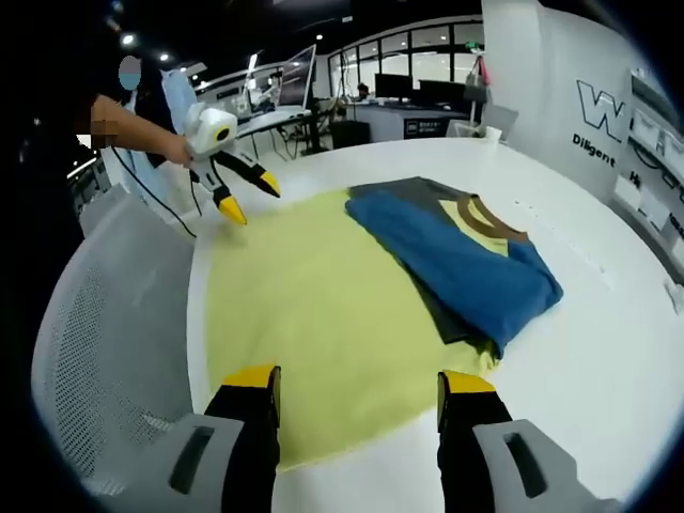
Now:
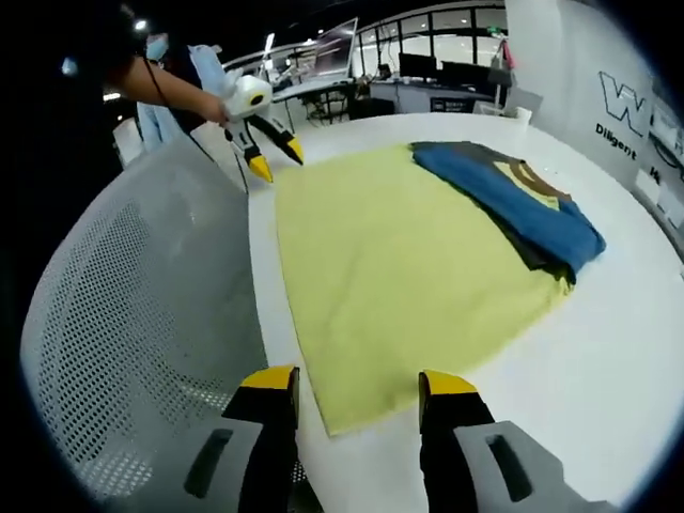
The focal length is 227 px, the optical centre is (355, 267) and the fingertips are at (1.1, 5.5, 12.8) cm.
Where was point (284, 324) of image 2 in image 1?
[205, 383]
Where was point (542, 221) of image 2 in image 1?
[476, 279]
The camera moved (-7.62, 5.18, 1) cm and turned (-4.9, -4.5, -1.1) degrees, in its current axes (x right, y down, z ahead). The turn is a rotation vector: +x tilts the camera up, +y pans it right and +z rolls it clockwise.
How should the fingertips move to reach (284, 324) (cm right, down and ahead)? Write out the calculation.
Same point in image 1: (205, 383)
Lens distortion: too large to triangulate
Depth by eye ≈ 16.8 cm
Right of the camera ≈ -5.5 cm
Down from the camera ≈ 4.5 cm
Offset = (right, down, depth) − fingertips = (-5.5, 4.5, 16.8) − (1.1, 5.5, 12.8) = (-6.6, -1.0, 4.0) cm
Would closing now pinch that exact spot? no
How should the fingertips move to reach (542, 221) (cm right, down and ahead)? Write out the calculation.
Same point in image 1: (476, 279)
Lens distortion: too large to triangulate
Depth by eye ≈ 19.7 cm
Right of the camera ≈ 22.3 cm
Down from the camera ≈ -5.5 cm
Offset = (right, down, depth) − fingertips = (22.3, -5.5, 19.7) − (1.1, 5.5, 12.8) = (21.2, -11.0, 6.9) cm
Would closing now pinch that exact spot? no
